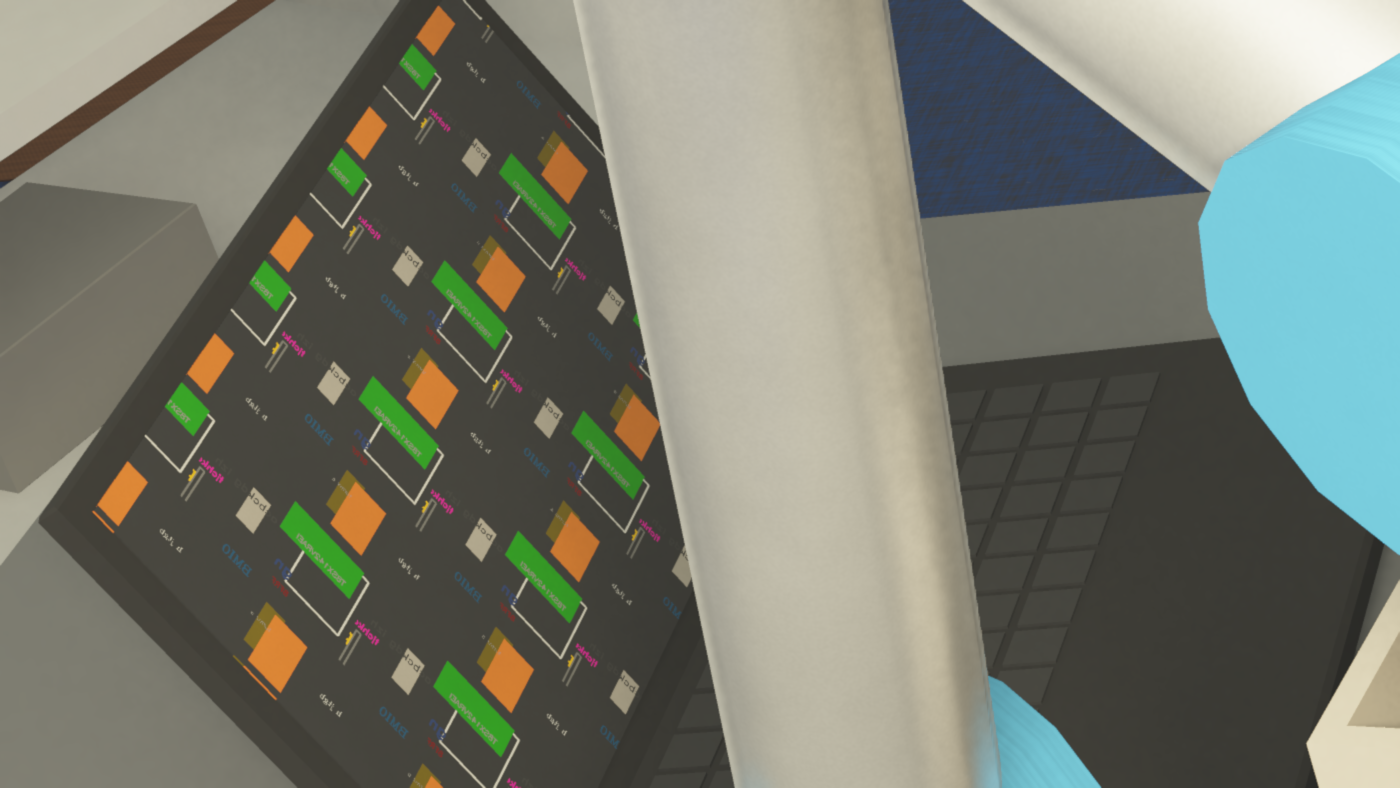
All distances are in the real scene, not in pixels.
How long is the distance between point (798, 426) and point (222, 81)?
1499 millimetres

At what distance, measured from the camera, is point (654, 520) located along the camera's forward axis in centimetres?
130.4

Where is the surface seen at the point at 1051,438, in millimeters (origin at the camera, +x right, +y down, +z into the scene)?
(107, 14, 1330)

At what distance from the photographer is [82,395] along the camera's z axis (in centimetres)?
190.6

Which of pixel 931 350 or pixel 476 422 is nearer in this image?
pixel 931 350

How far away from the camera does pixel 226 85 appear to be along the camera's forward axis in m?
2.199

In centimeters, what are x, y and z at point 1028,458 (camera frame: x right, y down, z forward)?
(10.0, 2.0, 132.4)

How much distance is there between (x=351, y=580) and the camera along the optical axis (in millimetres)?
1190

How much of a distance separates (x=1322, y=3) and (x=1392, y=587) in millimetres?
683

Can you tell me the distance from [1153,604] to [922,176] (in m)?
2.277

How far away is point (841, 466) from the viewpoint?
74.5cm

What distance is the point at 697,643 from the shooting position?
50.90 inches

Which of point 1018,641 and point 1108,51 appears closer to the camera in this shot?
point 1108,51

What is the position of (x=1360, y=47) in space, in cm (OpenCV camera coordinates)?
(8.5, -4.5, 56.2)

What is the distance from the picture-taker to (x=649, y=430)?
1323 mm

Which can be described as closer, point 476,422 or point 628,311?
point 476,422

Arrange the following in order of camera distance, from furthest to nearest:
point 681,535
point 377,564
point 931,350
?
1. point 681,535
2. point 377,564
3. point 931,350

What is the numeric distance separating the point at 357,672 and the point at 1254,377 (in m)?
0.622

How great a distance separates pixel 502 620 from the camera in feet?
4.035

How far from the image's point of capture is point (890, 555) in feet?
2.498

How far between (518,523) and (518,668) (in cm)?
5.0

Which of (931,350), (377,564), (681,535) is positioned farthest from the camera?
(681,535)

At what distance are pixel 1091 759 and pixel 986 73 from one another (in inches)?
97.37
